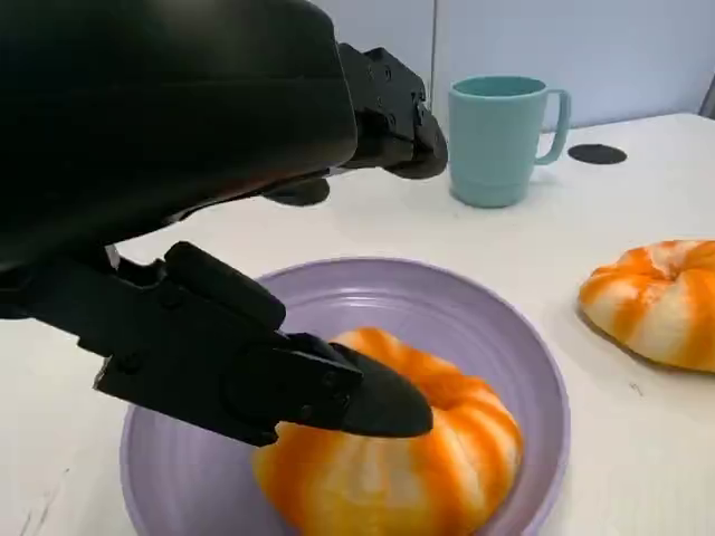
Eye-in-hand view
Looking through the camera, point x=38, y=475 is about 0.207 metres away.
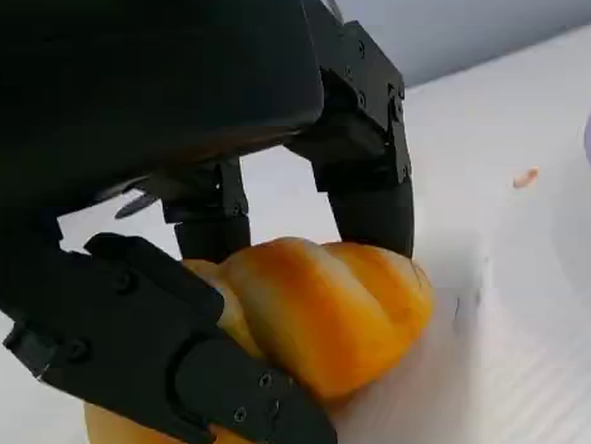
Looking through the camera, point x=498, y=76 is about 0.379 metres away.
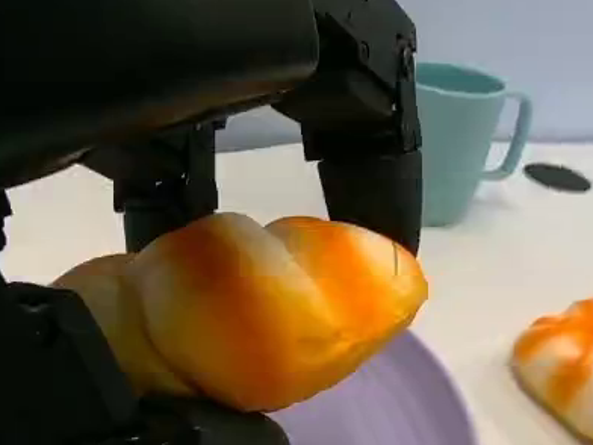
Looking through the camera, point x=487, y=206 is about 0.431 metres away.
